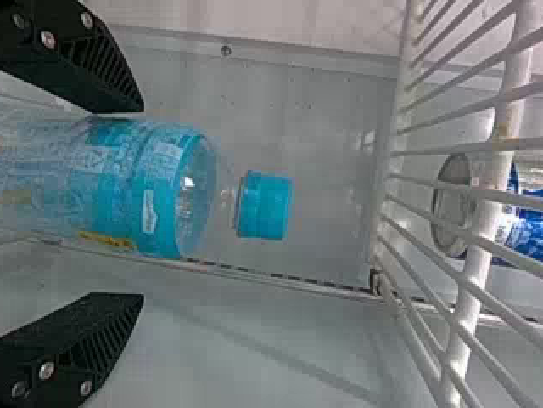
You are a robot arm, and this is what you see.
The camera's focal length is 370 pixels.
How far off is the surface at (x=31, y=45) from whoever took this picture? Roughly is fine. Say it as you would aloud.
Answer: One hundred ten millimetres
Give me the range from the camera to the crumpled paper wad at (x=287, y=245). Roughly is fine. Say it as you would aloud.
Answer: Not in the image
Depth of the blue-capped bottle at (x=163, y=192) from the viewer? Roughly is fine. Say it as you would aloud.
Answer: One hundred forty-seven millimetres
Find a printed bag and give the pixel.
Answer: Not in the image
